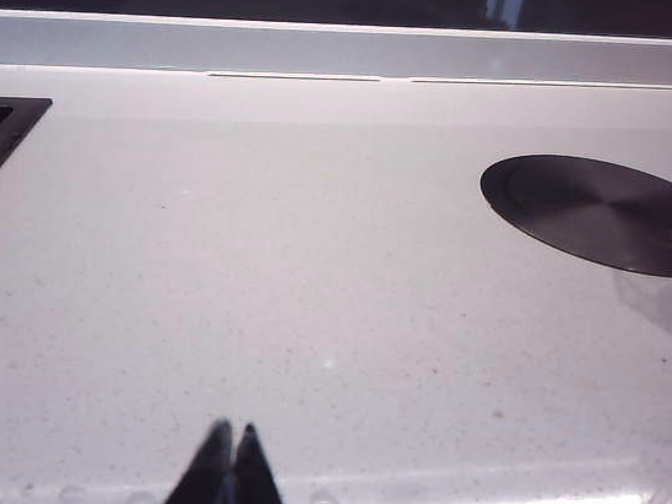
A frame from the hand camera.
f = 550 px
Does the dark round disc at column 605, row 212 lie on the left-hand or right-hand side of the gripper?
right

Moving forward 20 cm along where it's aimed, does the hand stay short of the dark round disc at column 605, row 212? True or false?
true

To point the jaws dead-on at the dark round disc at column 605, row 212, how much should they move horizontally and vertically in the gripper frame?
right: 21.9 cm and down: 9.9 cm

